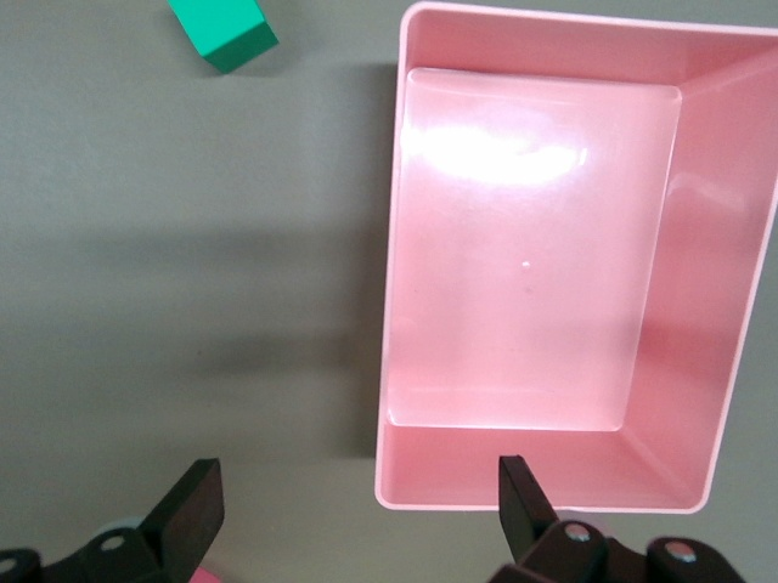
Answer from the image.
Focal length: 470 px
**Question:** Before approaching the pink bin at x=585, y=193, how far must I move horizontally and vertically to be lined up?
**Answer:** Right: 170 mm, up: 115 mm.

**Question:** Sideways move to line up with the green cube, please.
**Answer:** Left: 93 mm.

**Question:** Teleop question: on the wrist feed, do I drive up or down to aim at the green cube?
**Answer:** Up.

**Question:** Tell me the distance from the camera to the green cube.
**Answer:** 299 mm.

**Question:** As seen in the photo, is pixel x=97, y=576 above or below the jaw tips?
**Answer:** Below.

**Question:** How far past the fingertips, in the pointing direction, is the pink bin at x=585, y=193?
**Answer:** 231 mm.

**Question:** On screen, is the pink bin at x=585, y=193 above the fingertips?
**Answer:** Yes.

